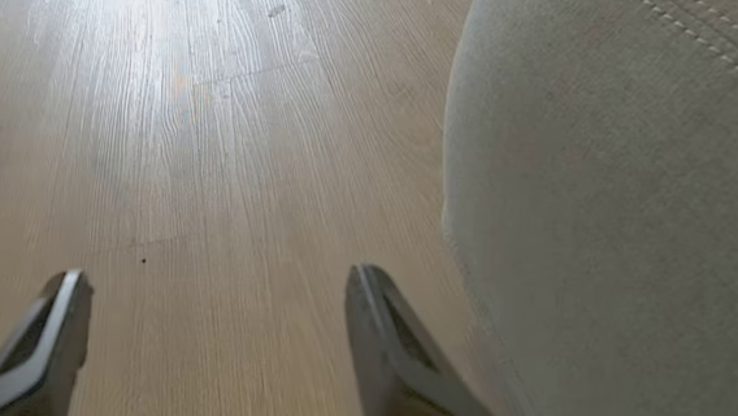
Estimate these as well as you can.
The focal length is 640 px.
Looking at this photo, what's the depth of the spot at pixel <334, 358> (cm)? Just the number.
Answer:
54.2
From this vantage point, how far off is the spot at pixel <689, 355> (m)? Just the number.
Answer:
0.227
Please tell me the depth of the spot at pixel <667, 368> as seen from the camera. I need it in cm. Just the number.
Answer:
23.8
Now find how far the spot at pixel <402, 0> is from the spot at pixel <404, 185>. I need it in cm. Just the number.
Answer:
41.1
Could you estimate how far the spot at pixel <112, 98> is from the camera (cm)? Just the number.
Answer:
86.6
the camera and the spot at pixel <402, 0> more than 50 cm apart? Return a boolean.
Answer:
True
